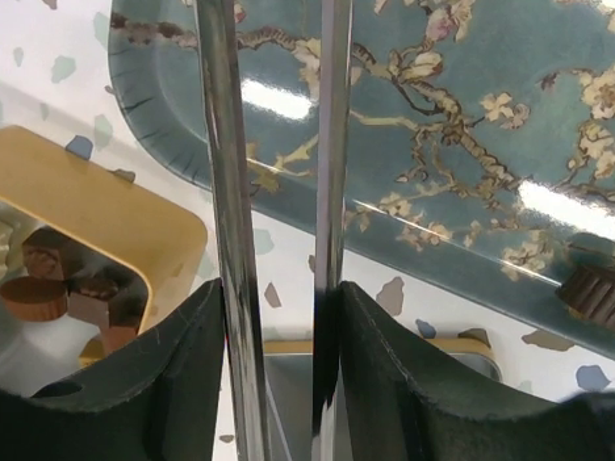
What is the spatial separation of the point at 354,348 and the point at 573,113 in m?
0.116

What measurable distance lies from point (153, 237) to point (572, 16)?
0.166 meters

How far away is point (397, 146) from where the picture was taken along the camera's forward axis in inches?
7.55

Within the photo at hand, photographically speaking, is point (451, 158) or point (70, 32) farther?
point (70, 32)

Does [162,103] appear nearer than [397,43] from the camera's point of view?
No

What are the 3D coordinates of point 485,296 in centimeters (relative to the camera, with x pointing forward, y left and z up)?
(19.6, -6.6, -2.5)

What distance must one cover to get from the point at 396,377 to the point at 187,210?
0.170m

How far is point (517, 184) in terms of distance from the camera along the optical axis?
0.187 m

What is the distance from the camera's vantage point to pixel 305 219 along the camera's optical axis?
7.92 inches

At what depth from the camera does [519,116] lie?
177mm

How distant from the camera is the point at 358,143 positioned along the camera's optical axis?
0.195 metres

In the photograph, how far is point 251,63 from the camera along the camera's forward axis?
0.632ft

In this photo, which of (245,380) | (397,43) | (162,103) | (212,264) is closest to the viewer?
(245,380)

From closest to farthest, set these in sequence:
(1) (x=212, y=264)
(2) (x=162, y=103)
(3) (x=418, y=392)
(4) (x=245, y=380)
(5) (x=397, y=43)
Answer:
(3) (x=418, y=392) → (4) (x=245, y=380) → (5) (x=397, y=43) → (2) (x=162, y=103) → (1) (x=212, y=264)

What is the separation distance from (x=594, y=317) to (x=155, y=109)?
0.584 ft

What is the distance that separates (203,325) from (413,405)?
55 mm

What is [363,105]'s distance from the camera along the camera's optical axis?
189mm

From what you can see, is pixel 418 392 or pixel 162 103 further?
pixel 162 103

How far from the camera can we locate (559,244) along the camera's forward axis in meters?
0.193

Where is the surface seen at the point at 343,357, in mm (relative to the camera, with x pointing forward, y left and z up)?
(134, -9, -33)

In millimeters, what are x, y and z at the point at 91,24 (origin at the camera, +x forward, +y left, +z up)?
(206, 88, 84)

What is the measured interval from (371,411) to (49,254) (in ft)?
0.665

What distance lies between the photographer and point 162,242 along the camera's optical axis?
208 mm
